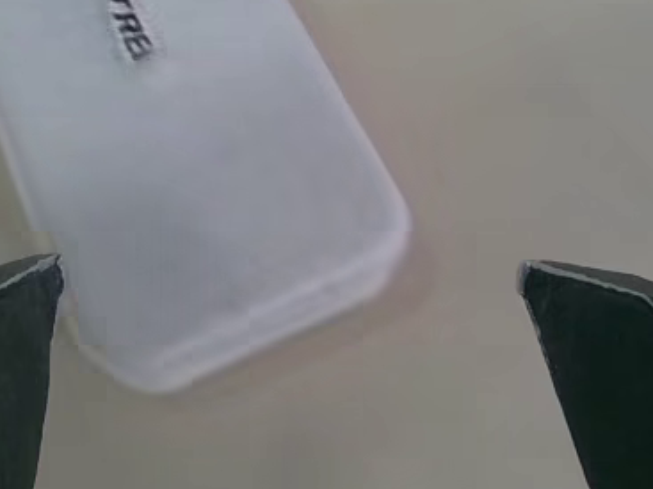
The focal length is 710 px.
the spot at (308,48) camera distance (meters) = 0.20
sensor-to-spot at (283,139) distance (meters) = 0.19
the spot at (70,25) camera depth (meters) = 0.19
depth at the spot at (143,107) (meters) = 0.19
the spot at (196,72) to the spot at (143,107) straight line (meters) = 0.02
